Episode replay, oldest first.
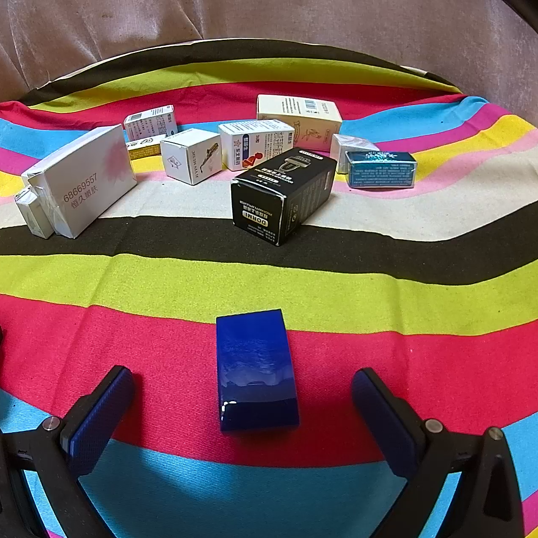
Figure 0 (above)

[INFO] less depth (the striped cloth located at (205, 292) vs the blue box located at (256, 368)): The blue box
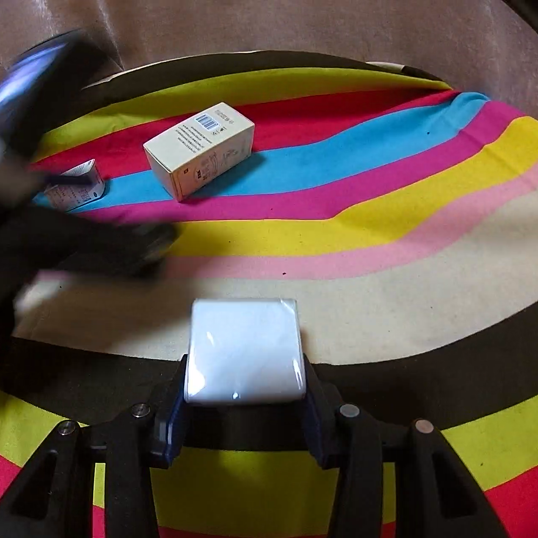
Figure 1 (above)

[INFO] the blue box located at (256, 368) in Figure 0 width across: 1.1 inches
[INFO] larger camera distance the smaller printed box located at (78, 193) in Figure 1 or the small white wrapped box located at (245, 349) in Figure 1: The smaller printed box
